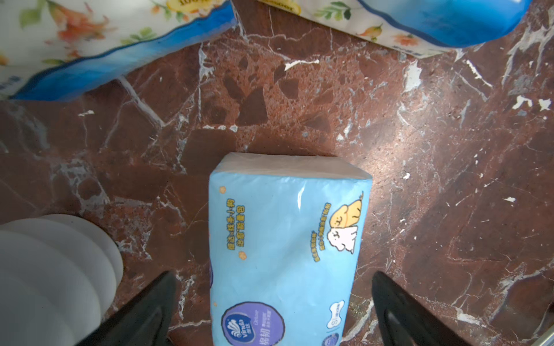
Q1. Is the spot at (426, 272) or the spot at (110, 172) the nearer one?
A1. spot at (110, 172)

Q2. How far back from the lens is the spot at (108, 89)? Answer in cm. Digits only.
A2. 14.5

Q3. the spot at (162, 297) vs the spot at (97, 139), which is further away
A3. spot at (97, 139)

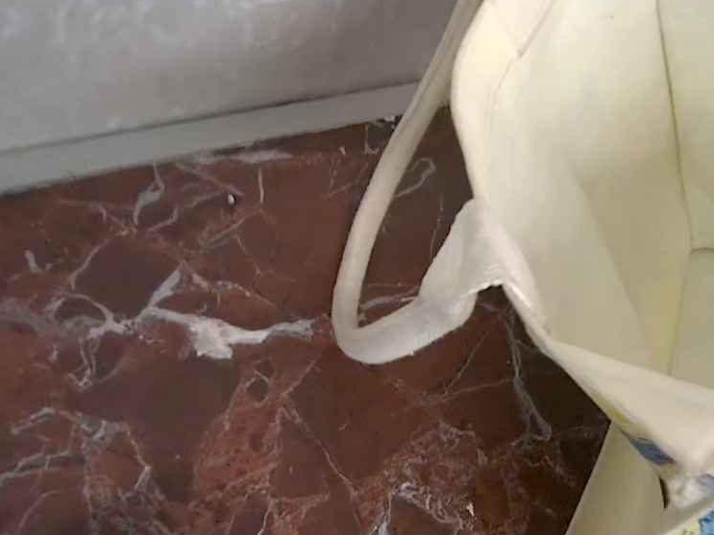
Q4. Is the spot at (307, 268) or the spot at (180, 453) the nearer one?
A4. spot at (180, 453)

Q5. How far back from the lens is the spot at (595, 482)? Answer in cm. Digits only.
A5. 35.4

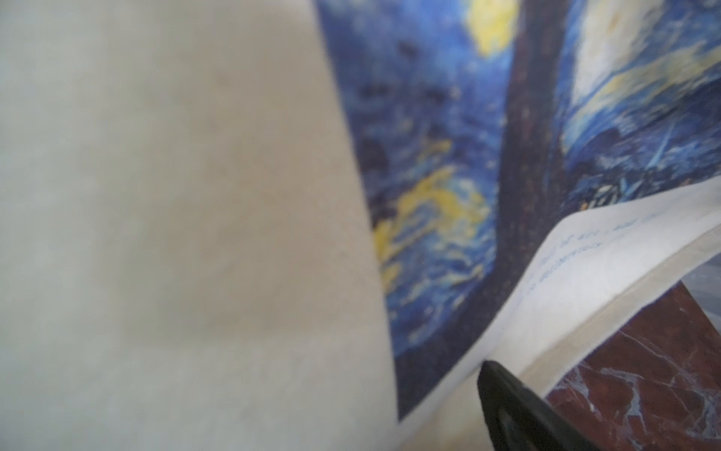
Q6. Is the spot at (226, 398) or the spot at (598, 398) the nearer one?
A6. spot at (226, 398)

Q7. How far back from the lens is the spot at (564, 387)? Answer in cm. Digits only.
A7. 15.7

